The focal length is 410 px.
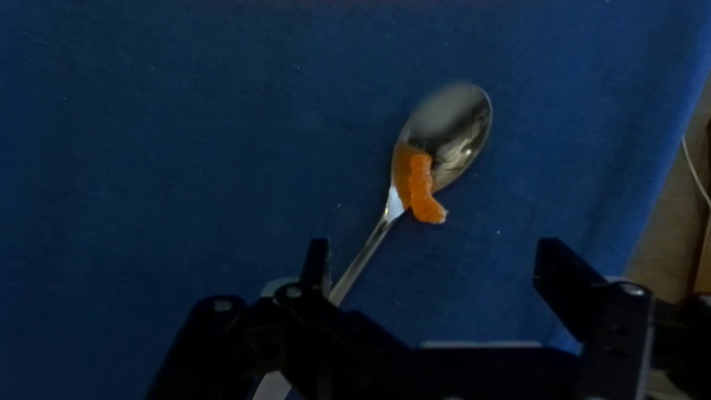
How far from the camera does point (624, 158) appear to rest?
0.636 ft

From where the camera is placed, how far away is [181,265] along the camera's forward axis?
190mm

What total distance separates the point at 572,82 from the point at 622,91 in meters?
0.03

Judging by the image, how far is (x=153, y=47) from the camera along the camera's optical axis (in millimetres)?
179

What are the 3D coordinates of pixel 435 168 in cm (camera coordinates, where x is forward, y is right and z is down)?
(18.5, 3.5, -1.6)

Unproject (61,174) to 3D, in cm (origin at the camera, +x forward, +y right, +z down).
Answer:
(18.3, -13.3, -1.3)

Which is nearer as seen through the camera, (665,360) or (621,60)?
(665,360)

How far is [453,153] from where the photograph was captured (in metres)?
0.18

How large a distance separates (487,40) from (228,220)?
0.474 ft

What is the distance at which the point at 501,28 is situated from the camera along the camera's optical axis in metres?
0.18

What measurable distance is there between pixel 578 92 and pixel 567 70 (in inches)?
0.45

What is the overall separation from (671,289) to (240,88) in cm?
150.9

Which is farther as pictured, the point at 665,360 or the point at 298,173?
the point at 298,173

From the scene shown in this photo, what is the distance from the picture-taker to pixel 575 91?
0.19m

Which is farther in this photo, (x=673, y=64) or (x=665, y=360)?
(x=673, y=64)

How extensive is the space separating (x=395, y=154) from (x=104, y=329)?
159 mm

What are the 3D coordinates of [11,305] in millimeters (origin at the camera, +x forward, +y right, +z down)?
(188, -160, 47)

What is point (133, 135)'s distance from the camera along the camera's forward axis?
18.3cm

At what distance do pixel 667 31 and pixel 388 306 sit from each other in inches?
7.16

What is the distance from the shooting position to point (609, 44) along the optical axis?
0.615 feet

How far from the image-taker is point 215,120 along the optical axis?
18.4 cm
